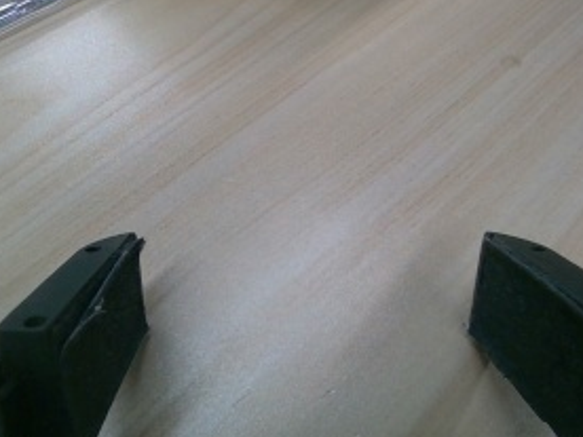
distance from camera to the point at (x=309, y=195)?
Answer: 12.2 cm
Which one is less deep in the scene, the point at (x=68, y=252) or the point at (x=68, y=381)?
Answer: the point at (x=68, y=381)
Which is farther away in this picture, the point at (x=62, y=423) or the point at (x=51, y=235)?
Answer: the point at (x=51, y=235)
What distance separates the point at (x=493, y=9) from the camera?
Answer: 16.7 cm
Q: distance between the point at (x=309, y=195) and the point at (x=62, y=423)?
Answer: 8.1 cm
